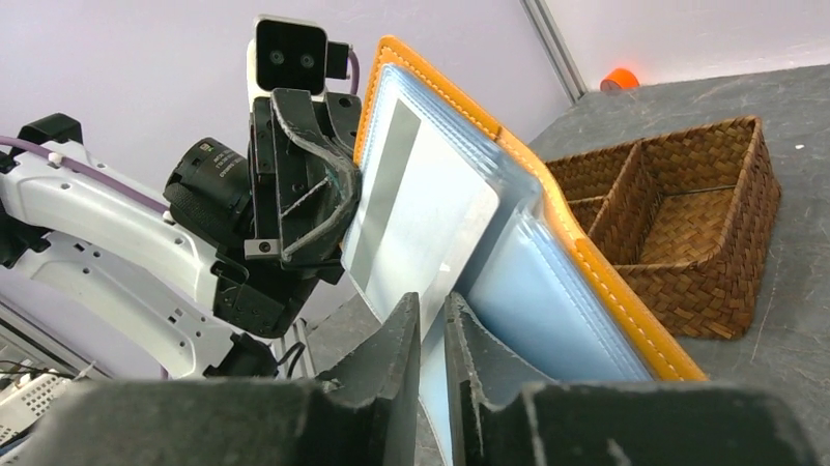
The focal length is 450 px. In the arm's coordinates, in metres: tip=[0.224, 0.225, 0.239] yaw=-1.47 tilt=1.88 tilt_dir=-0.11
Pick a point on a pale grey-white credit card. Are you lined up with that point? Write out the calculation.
Pale grey-white credit card: pixel (428, 201)
Going straight down, the gripper lands at: (432, 300)
Offset right in the image: about 0.016 m
Offset up in the image: about 0.007 m
Image right, in the arm's axes = (cos(yaw), sin(yaw)) = (cos(-1.47), sin(-1.47)) = (0.101, -0.995)
Image up, in the arm's axes = (-sin(yaw), cos(yaw)) = (0.995, 0.101)
Move = offset right * image right + offset up * image up = 0.016 * (0.101, -0.995) + 0.007 * (0.995, 0.101) = (0.009, -0.015) m
Target = tip + move = (0.224, 0.225) + (0.009, -0.015) = (0.233, 0.210) m
Length of the move = sqrt(0.009^2 + (-0.015)^2) = 0.017 m
Lined up (within 0.02 m)? 0.017 < 0.02, so yes
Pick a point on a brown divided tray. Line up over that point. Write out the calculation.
Brown divided tray: pixel (679, 222)
Going straight down, the gripper lands at: (432, 300)
Offset right in the image: about 0.147 m
Offset up in the image: about 0.283 m
Image right, in the arm's axes = (cos(yaw), sin(yaw)) = (cos(-1.47), sin(-1.47)) = (0.101, -0.995)
Image up, in the arm's axes = (-sin(yaw), cos(yaw)) = (0.995, 0.101)
Move = offset right * image right + offset up * image up = 0.147 * (0.101, -0.995) + 0.283 * (0.995, 0.101) = (0.296, -0.118) m
Target = tip + move = (0.224, 0.225) + (0.296, -0.118) = (0.520, 0.107) m
Length of the move = sqrt(0.296^2 + (-0.118)^2) = 0.319 m
Lined up already (within 0.02 m)? 0.319 >= 0.02, so no
